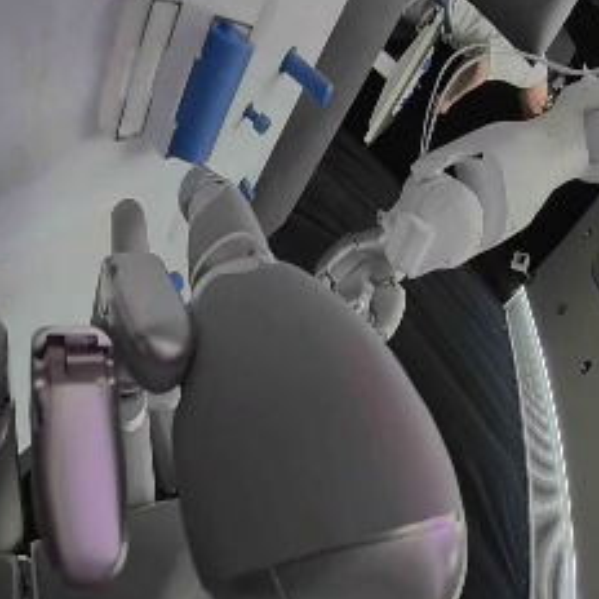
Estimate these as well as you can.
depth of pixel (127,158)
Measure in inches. Roughly 6.6 inches from the viewpoint.
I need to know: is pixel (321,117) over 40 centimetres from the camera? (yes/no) yes
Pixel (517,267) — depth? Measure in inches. It's about 106.8 inches away.
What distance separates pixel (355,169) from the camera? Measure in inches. Close to 83.6 inches.
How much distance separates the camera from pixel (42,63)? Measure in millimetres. Looks like 87 millimetres.
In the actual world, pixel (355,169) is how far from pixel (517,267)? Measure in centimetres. ~166.8 centimetres
